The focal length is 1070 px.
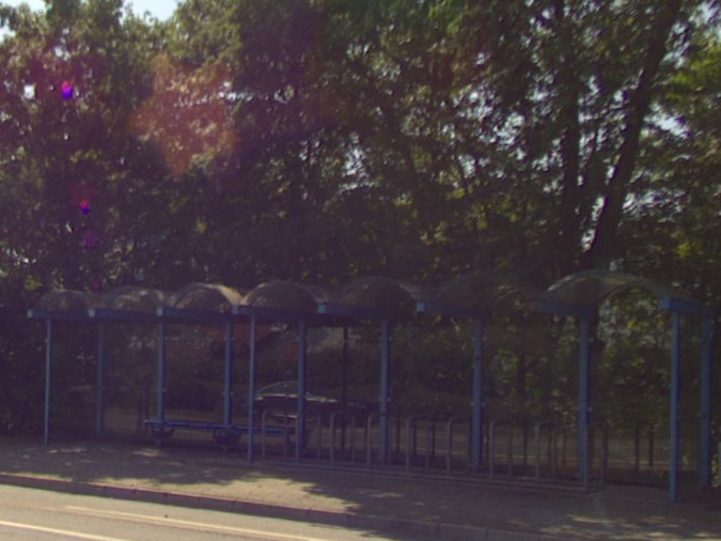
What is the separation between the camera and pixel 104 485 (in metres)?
13.5

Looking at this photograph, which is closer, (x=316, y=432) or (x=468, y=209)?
(x=468, y=209)

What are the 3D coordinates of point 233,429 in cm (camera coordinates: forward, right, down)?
(1815, -213, 262)

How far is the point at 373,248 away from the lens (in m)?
18.4

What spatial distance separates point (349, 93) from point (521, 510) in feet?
19.7

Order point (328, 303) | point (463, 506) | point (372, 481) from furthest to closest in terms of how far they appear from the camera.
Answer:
point (328, 303), point (372, 481), point (463, 506)

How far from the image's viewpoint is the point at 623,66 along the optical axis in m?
14.8

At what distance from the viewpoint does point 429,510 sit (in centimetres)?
1225

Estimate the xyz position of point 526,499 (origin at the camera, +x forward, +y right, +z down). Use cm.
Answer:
(1354, 190, 267)

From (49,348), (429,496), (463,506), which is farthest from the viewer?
(49,348)

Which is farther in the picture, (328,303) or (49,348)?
(49,348)

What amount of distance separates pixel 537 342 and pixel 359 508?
6.29 meters

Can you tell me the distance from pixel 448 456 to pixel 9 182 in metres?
9.50

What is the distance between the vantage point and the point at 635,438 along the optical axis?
54.1 ft

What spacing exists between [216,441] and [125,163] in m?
7.03

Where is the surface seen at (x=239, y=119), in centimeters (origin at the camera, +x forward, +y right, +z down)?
(1993, -224, -273)

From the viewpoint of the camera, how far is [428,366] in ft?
59.8

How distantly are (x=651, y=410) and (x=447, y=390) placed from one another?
2927 mm

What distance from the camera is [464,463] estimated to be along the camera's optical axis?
58.6 feet

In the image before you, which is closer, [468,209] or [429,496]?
[429,496]

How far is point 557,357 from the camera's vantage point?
18283 mm

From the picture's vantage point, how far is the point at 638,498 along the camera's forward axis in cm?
1409

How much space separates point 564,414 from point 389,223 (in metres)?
3.82
